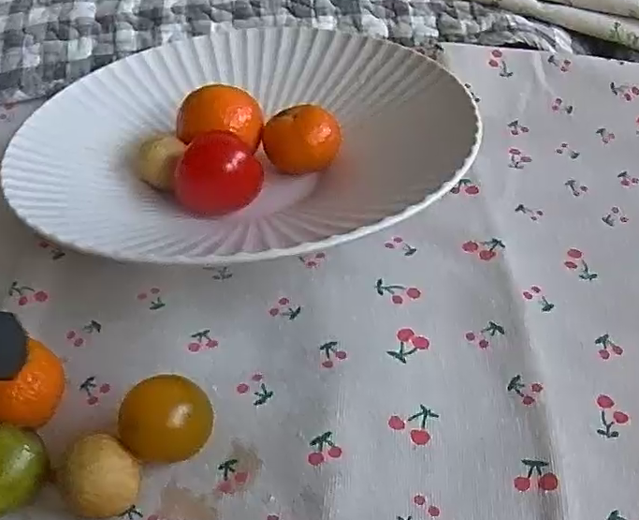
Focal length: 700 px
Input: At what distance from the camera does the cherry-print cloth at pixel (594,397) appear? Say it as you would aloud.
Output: two hundred thirty-one millimetres
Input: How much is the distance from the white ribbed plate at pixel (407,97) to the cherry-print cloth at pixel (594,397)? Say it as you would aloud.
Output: one hundred seventy-one millimetres
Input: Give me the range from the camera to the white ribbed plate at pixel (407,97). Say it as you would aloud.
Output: three hundred thirty-eight millimetres
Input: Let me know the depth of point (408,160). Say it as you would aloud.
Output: three hundred four millimetres
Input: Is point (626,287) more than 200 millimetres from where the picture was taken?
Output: yes
